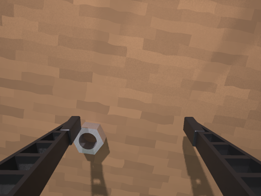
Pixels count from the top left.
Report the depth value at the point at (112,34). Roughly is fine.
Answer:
145 millimeters
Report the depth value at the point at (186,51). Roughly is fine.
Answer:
145 millimeters
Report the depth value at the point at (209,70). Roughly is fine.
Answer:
148 millimeters
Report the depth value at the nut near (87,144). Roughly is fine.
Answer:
163 millimeters
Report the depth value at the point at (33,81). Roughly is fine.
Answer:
157 millimeters
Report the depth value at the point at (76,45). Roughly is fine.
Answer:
148 millimeters
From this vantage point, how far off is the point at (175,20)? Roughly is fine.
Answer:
140 millimeters
